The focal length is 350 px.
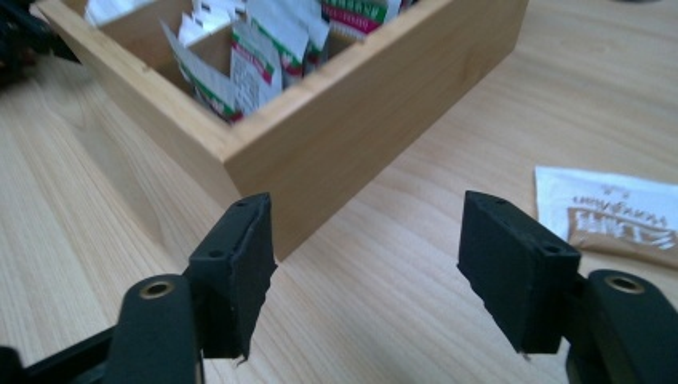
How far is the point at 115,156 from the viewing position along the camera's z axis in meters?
0.24

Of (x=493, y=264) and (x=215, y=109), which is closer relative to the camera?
(x=493, y=264)

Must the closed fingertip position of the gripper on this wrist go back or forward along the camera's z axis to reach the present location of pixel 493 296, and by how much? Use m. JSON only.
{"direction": "back", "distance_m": 0.029}

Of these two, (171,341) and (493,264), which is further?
(493,264)

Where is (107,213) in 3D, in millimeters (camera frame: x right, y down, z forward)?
(-138, 12, 206)

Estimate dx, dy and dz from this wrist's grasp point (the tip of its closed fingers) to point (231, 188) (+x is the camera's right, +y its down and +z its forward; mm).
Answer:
(-50, -10, 21)

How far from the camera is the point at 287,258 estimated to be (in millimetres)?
174

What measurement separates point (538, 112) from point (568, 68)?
2.13 inches

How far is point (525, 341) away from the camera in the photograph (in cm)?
7.2

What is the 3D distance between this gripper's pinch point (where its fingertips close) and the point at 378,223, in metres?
0.07

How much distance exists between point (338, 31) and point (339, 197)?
0.08 m

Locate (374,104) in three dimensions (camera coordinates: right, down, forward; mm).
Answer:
(17, -41, 162)

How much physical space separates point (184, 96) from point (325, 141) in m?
0.06

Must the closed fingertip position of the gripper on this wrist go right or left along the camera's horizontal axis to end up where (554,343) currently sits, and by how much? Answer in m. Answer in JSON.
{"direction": "right", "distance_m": 0.036}

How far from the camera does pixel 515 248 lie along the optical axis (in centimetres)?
7.4

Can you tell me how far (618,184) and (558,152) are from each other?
0.03 m

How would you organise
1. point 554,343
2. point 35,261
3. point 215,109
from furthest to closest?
point 35,261 > point 215,109 > point 554,343

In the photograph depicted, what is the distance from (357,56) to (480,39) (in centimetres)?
10.6

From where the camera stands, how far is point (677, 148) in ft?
0.61

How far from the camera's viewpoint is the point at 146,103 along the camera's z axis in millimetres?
152

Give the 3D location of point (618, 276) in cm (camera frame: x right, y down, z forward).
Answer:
(5.3, 1.6, 6.4)

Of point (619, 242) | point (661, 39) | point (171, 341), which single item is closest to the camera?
point (171, 341)

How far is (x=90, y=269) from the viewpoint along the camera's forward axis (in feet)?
0.60

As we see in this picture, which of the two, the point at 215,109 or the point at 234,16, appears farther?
the point at 234,16

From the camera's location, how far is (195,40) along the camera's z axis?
0.17 metres

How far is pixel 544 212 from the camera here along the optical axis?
169mm
